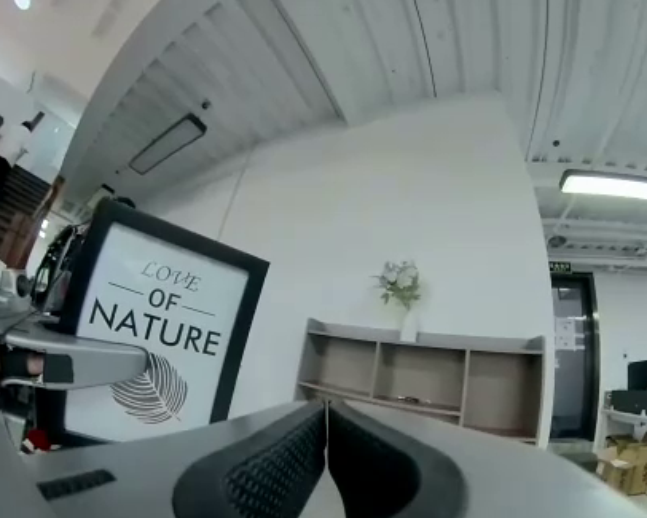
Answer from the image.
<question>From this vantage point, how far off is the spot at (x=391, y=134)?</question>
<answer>148.9 centimetres, roughly.</answer>
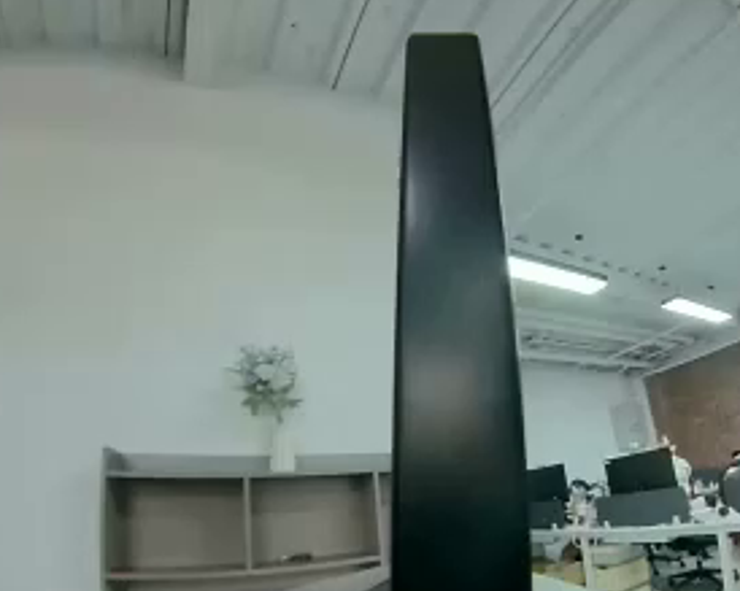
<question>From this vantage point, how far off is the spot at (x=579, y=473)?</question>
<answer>424.8 centimetres, roughly.</answer>
